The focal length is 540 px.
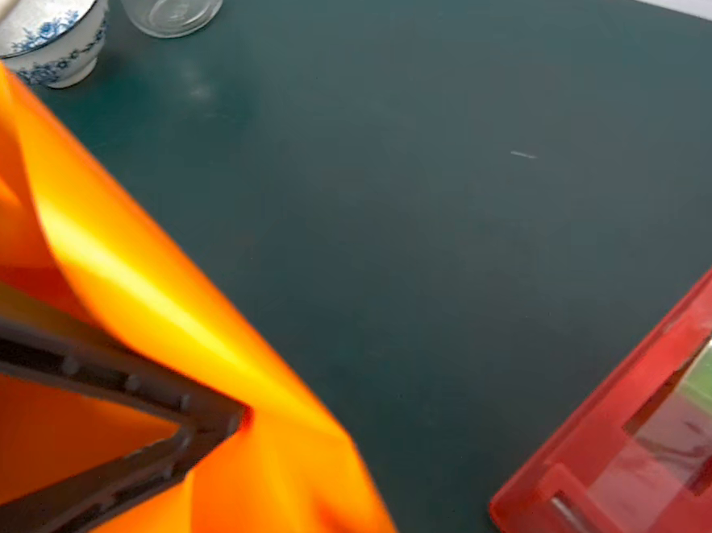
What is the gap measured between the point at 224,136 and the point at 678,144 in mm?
281

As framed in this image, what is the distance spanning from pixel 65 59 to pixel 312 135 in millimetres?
190

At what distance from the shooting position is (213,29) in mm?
439

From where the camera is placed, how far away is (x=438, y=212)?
0.326 meters

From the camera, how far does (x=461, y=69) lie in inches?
15.13

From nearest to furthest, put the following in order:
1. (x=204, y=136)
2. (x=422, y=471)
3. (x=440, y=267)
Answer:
(x=422, y=471)
(x=440, y=267)
(x=204, y=136)

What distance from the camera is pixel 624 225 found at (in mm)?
309

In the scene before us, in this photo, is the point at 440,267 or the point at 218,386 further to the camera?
the point at 440,267

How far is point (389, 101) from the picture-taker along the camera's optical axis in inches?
14.82

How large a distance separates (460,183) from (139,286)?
264 mm

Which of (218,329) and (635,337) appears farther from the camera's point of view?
(635,337)

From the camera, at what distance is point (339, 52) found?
16.07 inches

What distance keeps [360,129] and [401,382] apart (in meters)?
0.168

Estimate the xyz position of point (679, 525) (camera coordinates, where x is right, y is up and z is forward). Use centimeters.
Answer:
(10.7, -8.2, 19.2)

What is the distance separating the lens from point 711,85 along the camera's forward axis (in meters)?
0.352

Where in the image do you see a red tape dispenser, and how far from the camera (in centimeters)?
[711, 425], 19.7 centimeters

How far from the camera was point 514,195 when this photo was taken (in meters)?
0.327

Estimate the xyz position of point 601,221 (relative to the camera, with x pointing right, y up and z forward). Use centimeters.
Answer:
(13.3, 2.3, 31.2)
